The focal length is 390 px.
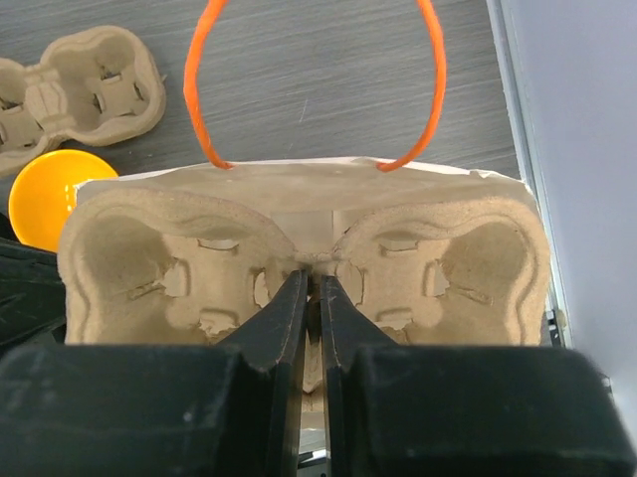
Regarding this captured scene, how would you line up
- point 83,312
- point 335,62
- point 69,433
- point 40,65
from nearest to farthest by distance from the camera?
point 69,433 < point 83,312 < point 40,65 < point 335,62

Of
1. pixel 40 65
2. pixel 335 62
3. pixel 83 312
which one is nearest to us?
pixel 83 312

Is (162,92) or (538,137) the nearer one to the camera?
(162,92)

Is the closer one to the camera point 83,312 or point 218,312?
point 83,312

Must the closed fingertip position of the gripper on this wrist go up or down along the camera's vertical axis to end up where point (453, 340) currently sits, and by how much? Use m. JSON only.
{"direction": "down", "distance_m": 0.031}

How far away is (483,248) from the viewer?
0.550 feet

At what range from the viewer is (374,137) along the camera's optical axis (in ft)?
1.47

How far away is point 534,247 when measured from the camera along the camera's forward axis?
15.5 cm

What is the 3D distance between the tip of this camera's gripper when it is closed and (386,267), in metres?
0.04

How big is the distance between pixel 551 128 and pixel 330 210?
42.9cm

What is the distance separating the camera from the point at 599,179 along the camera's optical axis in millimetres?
409

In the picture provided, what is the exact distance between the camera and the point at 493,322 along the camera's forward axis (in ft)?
0.58

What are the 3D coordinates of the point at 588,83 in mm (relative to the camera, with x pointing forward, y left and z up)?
(395, -275, 158)

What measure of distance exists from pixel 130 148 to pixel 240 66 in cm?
15.3

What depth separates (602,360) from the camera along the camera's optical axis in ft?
1.55

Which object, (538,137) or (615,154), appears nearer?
(615,154)

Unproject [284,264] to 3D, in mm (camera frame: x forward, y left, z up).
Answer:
(143, 13, -10)

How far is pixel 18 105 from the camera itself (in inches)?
15.82

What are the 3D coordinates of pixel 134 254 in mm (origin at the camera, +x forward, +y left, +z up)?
(171, 82, -7)

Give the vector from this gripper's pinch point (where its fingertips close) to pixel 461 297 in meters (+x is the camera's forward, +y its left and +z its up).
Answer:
(0.038, -0.071, -0.011)

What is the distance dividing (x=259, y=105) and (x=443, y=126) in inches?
8.40

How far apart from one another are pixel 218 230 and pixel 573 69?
440mm

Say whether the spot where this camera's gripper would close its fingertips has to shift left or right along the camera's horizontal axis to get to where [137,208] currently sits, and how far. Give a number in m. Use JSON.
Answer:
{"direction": "left", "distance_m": 0.066}

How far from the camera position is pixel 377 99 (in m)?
0.45

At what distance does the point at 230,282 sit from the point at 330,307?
0.09 metres

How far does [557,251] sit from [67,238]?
52.9 cm

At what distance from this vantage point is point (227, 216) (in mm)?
138
